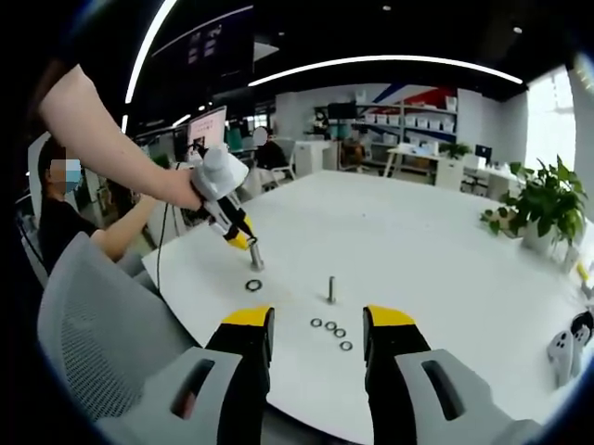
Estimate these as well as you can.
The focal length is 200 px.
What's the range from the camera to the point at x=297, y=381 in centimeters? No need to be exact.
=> 20 centimeters
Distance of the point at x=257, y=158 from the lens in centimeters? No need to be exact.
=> 264 centimeters
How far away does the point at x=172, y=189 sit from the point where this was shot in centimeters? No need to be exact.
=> 25 centimeters
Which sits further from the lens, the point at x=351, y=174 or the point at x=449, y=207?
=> the point at x=351, y=174
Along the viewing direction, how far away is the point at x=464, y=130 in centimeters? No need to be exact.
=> 337 centimeters
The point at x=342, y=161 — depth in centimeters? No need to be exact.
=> 441 centimeters
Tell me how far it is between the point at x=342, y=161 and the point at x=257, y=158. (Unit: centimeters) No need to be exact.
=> 237 centimeters
